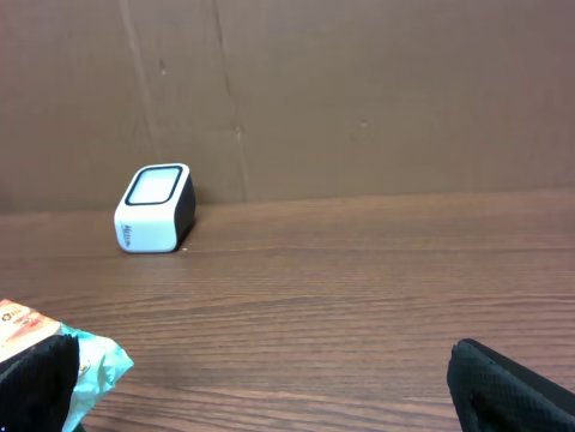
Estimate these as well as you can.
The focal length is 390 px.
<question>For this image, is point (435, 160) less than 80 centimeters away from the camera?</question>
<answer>Yes.</answer>
